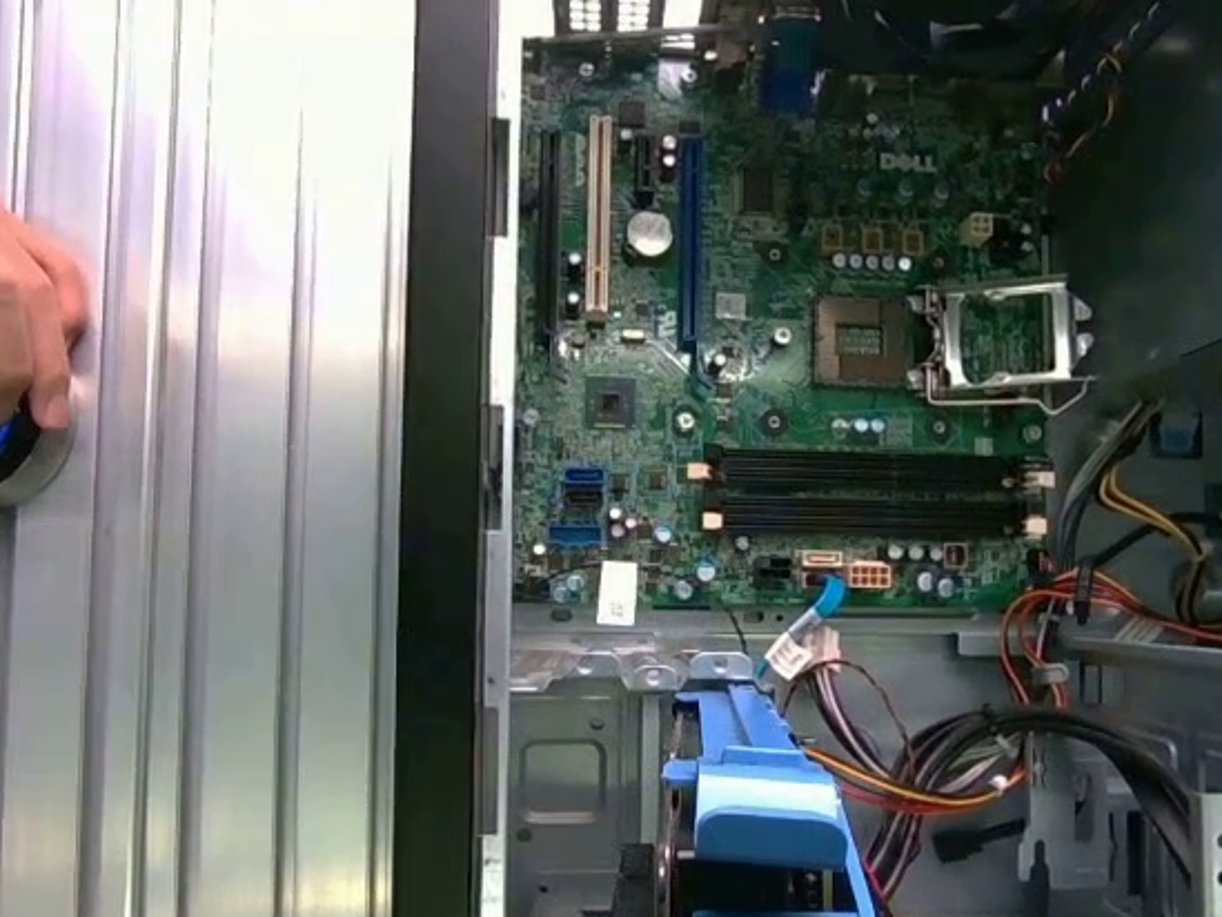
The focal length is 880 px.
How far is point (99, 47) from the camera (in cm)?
38.2
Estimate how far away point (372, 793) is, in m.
0.38
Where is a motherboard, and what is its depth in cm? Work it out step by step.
Position in the image: (737, 261)
Edge pixels: (777, 605), (789, 115)
Size in the image = √((789 − 777)² + (605 − 115)²) = 490 px
Actual size ≈ 21.9 cm
Depth = focal length × actual size / size in the image = 880 × 21.9 / 490 = 39.3 cm
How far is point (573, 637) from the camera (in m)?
0.38
